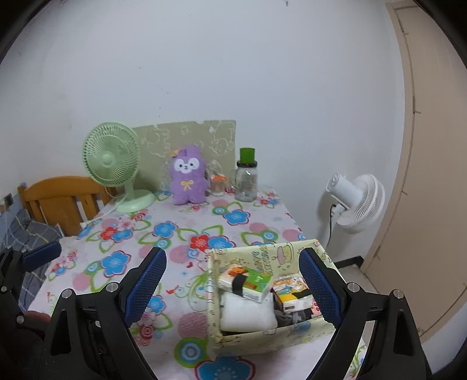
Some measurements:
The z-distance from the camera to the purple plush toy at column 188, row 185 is 0.610 metres.
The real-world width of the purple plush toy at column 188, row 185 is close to 0.123 metres.
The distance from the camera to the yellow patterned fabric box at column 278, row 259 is 0.299 metres.
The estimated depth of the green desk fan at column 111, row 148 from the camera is 0.435 metres.
